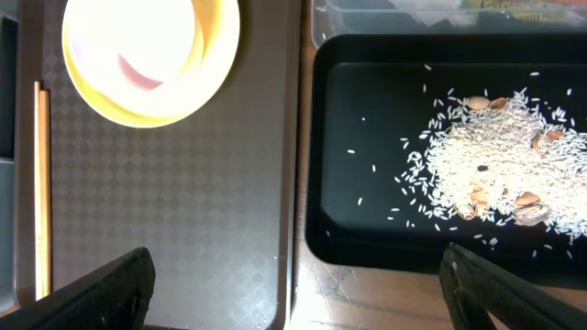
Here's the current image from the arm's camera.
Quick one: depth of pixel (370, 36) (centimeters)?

23.8

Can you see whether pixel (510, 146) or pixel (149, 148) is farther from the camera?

pixel (149, 148)

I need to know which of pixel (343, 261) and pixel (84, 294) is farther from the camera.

pixel (343, 261)

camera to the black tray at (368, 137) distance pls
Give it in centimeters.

27.5

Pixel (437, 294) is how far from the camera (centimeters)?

27.1

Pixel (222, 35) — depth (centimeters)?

28.3

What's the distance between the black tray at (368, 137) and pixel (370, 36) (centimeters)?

8.7

